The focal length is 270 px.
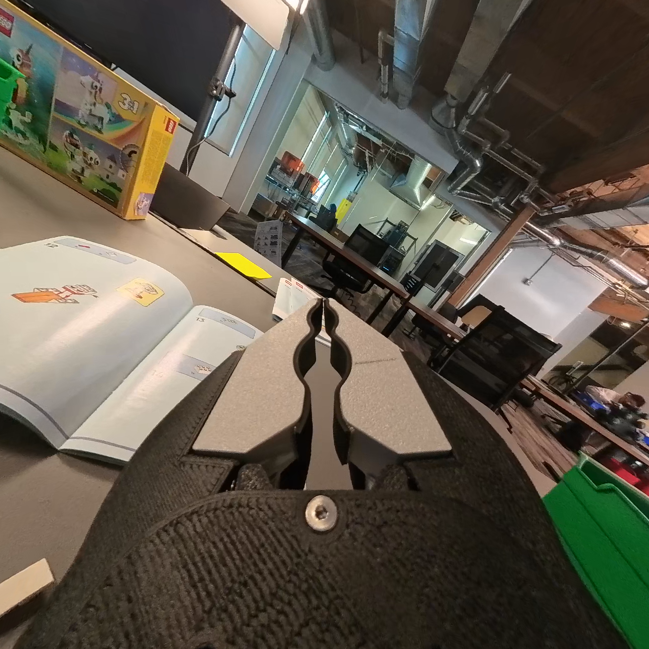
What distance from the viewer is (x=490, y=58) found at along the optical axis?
2580 millimetres

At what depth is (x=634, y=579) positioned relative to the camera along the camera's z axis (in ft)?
0.506

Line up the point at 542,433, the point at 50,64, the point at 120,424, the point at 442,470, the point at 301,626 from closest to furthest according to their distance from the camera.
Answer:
1. the point at 301,626
2. the point at 442,470
3. the point at 120,424
4. the point at 50,64
5. the point at 542,433

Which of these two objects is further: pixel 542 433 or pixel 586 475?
pixel 542 433

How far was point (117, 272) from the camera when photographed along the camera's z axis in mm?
218

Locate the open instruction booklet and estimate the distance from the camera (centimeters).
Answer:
[88,327], 16.1 centimeters

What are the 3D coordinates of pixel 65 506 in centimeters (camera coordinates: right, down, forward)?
(-10.2, 7.2, 10.7)

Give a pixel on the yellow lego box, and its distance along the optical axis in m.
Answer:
(88, 122), 0.315 m

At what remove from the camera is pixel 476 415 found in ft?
0.240

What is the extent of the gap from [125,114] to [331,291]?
273.8 centimetres

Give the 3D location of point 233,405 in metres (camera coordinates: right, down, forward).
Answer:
(-0.025, 0.023, 0.076)

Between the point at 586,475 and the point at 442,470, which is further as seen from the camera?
the point at 586,475

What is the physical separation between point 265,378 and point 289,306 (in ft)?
1.078

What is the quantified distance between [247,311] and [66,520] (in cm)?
24.6

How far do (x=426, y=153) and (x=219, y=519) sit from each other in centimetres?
537.0

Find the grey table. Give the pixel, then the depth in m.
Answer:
(41, 491), 0.107 m

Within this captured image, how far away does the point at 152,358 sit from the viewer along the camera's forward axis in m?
0.185

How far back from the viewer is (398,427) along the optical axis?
0.070 metres

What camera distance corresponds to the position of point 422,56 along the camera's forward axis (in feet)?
10.494

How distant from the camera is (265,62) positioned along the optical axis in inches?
162.07
